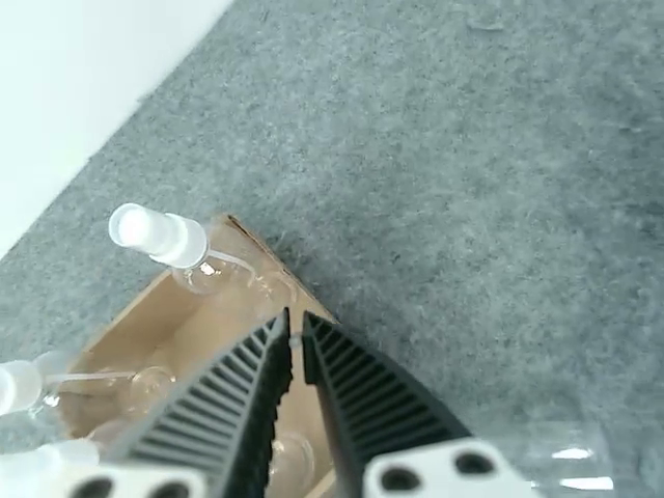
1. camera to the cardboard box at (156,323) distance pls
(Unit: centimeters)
30.7 cm
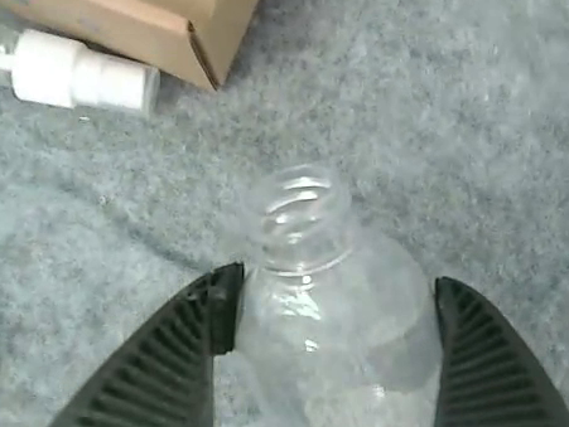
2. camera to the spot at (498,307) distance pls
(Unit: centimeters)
18.9 cm
